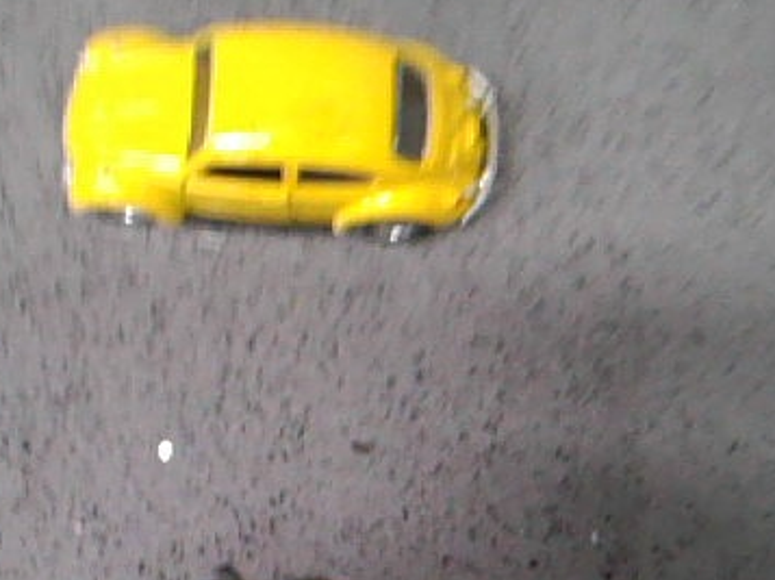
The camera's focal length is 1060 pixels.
To grasp the whole yellow beetle located at x=276, y=133, the gripper must open about 49 millimeters.
The whole yellow beetle located at x=276, y=133 sits 246 millimeters from the camera.
